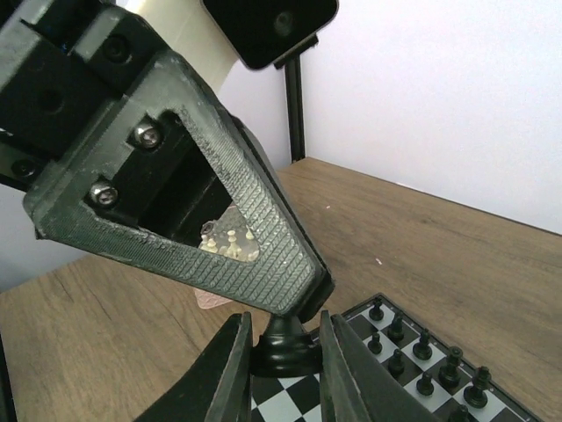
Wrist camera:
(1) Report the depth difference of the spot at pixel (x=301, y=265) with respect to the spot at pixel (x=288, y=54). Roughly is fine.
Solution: -0.06 meters
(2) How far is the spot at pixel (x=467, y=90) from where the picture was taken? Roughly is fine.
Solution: 0.58 meters
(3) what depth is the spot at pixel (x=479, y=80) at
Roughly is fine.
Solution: 0.56 meters
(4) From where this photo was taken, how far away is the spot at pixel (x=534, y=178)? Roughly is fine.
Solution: 0.56 meters
